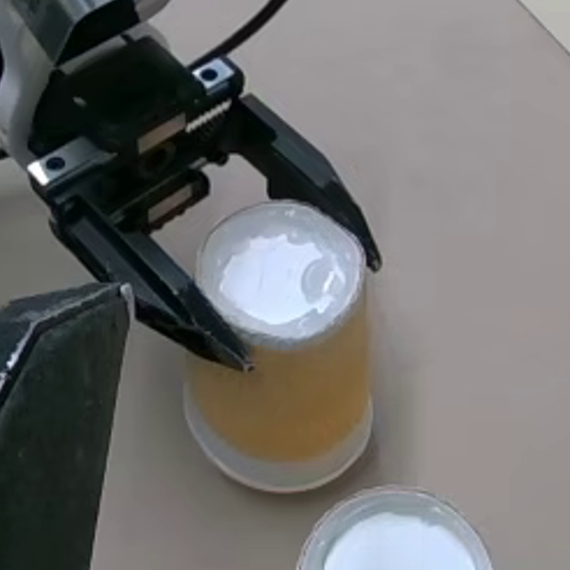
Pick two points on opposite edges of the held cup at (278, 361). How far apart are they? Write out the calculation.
Real size: about 10.1 cm
Edge pixels: (278, 202), (278, 492)
Size in the image = 492 - 202 = 290 px
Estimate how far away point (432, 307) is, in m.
0.389
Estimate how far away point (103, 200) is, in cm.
29.2
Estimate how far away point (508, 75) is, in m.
0.490
